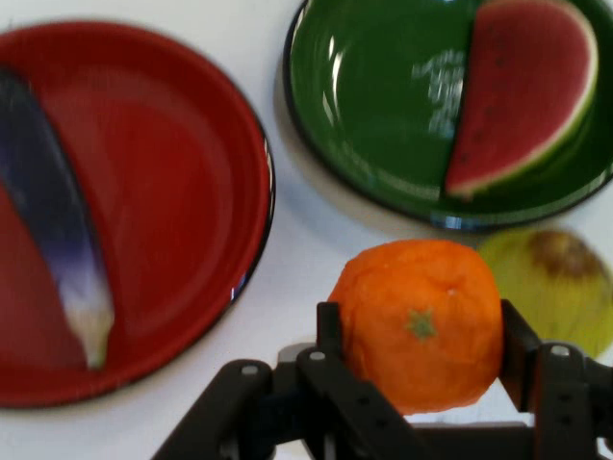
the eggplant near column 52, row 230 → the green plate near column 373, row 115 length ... 0.209 m.
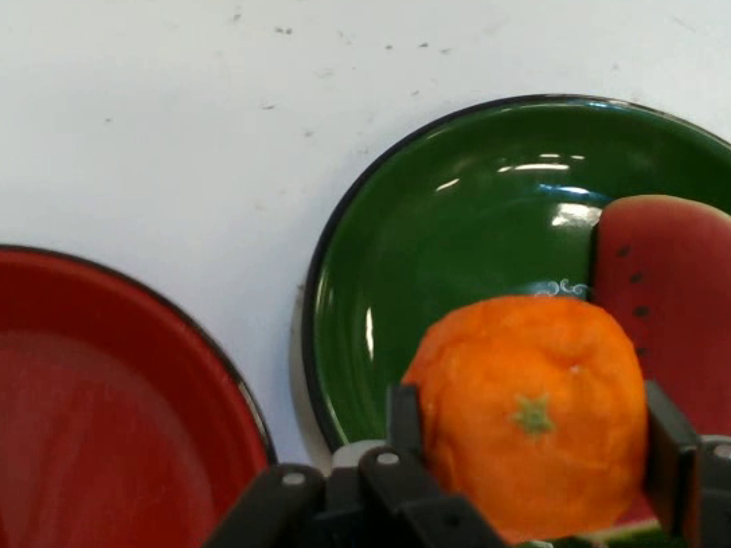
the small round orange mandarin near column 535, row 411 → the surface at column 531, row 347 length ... 0.016 m.
